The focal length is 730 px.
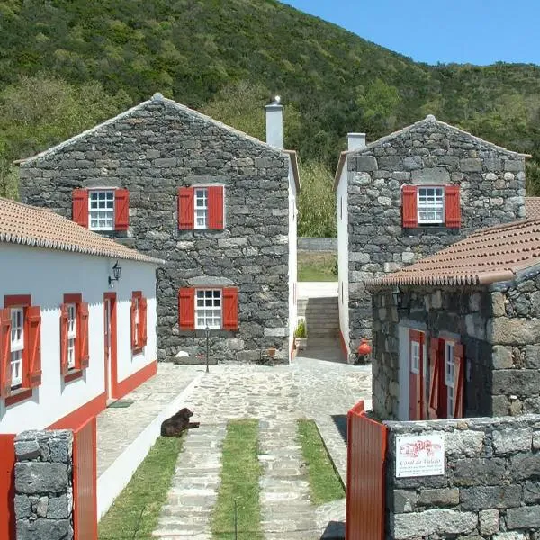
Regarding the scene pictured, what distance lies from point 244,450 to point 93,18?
6687 cm

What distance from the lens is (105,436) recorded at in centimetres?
1041

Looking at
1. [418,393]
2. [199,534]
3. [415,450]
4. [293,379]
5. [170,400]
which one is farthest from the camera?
[293,379]

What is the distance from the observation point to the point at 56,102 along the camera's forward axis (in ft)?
137

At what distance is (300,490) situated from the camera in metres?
9.03

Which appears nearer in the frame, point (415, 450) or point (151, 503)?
point (415, 450)

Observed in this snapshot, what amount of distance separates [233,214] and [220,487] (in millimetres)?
11031

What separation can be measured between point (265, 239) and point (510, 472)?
45.2 ft

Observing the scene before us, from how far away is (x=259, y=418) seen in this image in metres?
13.0

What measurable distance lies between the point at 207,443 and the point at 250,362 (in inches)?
318

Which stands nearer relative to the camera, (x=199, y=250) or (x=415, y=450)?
(x=415, y=450)

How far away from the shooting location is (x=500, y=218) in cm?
1909

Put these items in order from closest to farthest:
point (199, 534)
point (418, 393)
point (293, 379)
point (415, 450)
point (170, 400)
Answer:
point (415, 450) < point (199, 534) < point (418, 393) < point (170, 400) < point (293, 379)

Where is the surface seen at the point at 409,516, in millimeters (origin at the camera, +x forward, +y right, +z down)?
(5699, 1086, 1923)

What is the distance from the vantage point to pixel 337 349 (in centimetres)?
2239

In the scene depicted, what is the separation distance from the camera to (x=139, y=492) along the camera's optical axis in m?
8.88

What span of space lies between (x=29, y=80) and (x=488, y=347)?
1686 inches

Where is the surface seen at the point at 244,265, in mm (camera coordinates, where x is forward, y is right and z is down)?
(19312, -679, -107)

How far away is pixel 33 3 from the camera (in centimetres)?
6712

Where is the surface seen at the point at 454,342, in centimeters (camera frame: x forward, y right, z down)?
(761, 193, 76)

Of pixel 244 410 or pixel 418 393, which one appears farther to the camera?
pixel 244 410

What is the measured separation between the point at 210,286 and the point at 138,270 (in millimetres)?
3227

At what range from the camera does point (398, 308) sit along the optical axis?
10000mm
